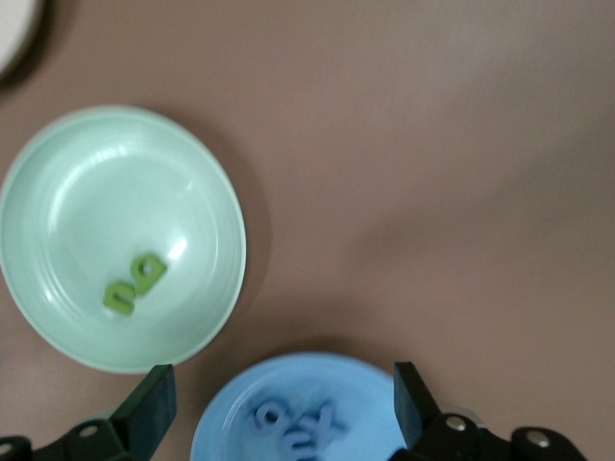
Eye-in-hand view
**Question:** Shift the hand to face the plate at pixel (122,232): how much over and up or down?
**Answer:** Left 13.7 cm, up 4.4 cm

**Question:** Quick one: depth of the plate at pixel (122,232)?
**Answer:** 29.5 cm

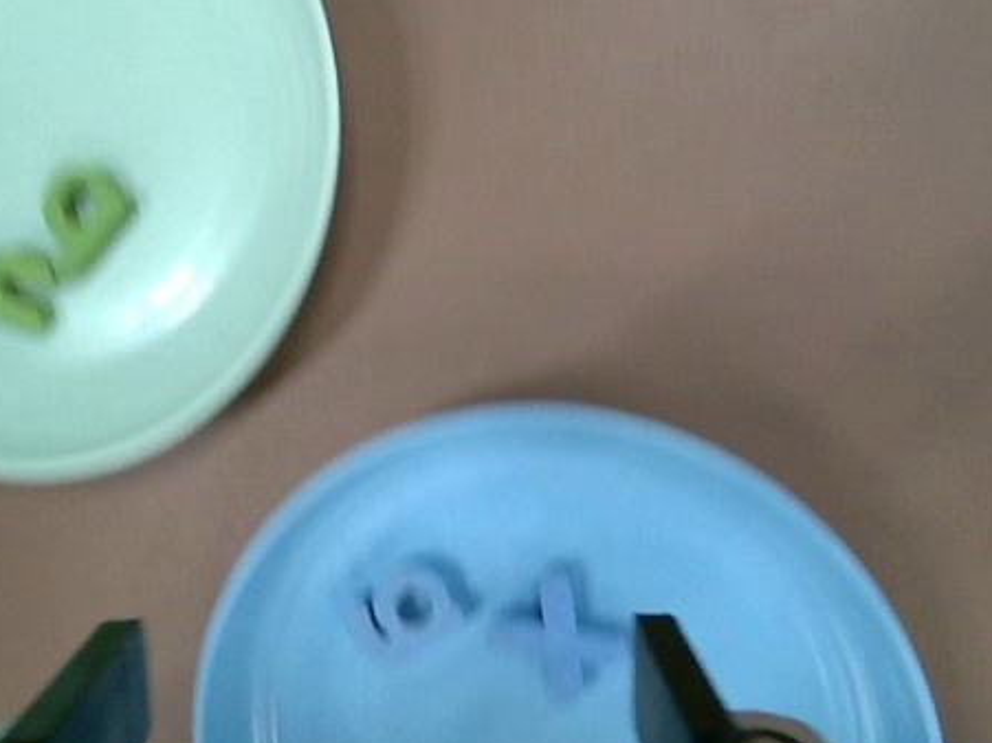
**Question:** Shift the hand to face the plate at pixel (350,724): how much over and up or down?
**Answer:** Left 1.8 cm, down 7.5 cm

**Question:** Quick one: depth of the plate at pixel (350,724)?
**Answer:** 26.0 cm

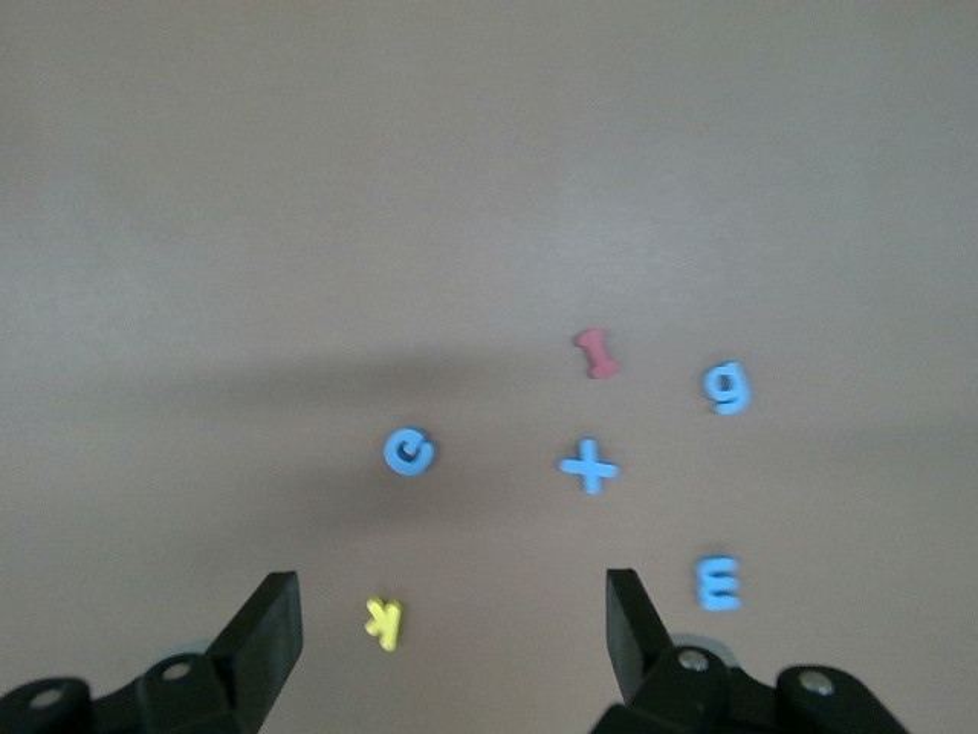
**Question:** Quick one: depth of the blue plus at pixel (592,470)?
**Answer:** 39.7 cm

